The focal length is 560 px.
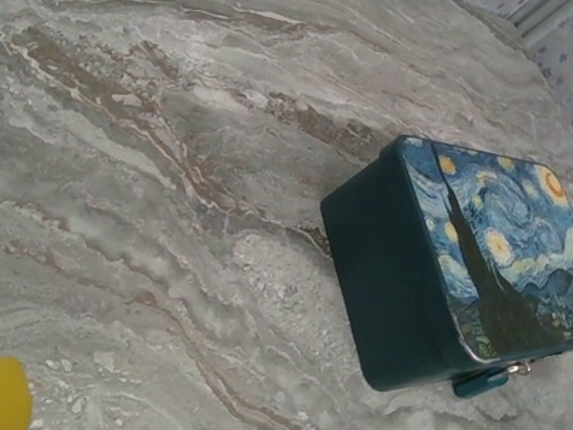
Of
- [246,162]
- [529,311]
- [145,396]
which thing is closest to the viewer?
[145,396]

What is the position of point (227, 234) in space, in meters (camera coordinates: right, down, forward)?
(-0.032, 0.011, 0.307)

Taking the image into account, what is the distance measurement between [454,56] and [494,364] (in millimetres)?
398

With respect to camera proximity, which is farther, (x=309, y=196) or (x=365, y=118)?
(x=365, y=118)

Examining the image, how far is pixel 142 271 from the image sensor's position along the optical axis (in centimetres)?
27.0

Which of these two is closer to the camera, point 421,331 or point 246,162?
point 421,331

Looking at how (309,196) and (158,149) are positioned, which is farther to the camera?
(309,196)

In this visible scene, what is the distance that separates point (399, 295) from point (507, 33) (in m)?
0.547

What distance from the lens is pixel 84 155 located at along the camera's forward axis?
27.9cm

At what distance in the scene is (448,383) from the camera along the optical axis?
1.163 ft

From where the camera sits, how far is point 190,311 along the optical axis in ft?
0.902

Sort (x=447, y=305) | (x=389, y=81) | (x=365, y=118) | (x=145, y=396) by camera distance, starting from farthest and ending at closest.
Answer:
(x=389, y=81) > (x=365, y=118) > (x=447, y=305) > (x=145, y=396)

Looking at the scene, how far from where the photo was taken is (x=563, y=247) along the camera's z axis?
360 mm

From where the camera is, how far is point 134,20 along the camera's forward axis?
339 millimetres

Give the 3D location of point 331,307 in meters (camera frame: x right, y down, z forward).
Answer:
(0.026, 0.053, 0.327)

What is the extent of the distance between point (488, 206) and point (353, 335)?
11.0 cm

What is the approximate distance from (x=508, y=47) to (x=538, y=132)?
0.451 feet

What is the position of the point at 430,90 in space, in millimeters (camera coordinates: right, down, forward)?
(135, -117, 515)

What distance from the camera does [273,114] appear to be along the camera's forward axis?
374 millimetres

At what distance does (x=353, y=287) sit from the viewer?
1.072 feet

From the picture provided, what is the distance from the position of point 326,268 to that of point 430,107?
9.20 inches

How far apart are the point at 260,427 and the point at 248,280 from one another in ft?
0.242

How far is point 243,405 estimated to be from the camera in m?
0.270
